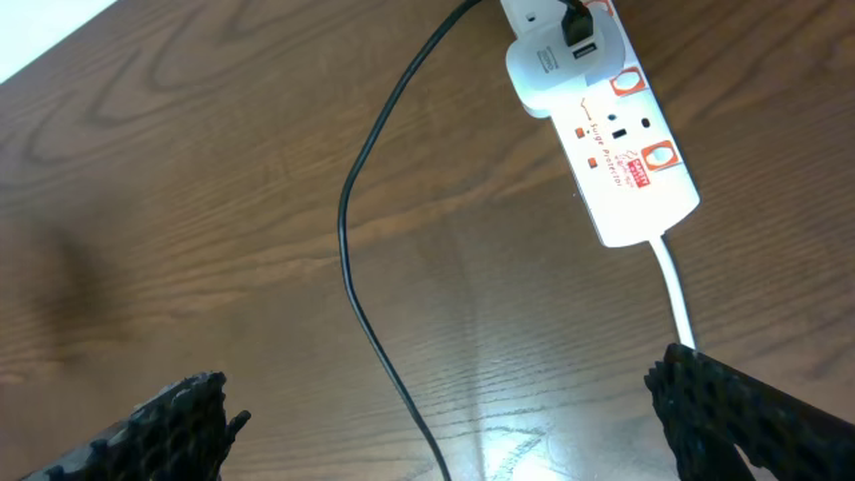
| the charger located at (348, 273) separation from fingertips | 0.283 m |
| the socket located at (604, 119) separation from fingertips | 0.254 m |
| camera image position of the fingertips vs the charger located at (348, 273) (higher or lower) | lower |
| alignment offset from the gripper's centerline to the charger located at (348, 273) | 0.066 m to the left and 0.109 m down |
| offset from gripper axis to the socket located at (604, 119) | 0.119 m to the right and 0.024 m up |
